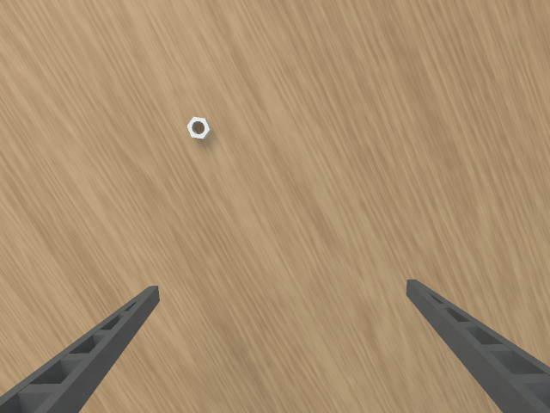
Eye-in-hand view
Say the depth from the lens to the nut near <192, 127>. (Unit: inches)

About 6.1in

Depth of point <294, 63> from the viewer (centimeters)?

About 15.2cm

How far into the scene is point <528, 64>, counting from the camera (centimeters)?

About 14.9cm

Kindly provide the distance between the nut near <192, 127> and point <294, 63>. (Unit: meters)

About 0.058m

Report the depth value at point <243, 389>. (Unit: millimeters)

About 187mm

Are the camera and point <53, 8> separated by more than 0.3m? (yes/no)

No

